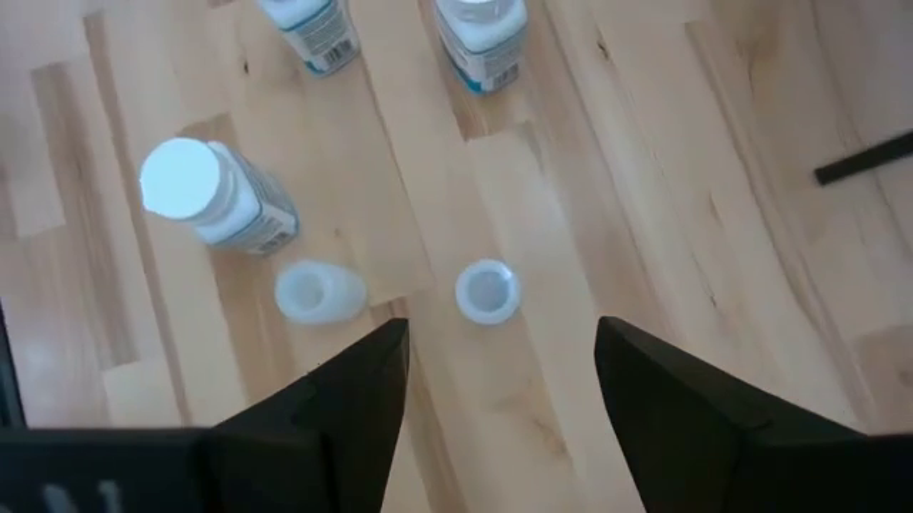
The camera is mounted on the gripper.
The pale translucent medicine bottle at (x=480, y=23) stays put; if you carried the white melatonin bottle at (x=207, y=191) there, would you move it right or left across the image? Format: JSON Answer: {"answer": "right"}
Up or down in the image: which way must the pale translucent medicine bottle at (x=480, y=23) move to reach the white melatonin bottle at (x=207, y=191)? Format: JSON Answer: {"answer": "down"}
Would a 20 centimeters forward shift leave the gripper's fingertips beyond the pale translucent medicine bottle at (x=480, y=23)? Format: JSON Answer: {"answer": true}
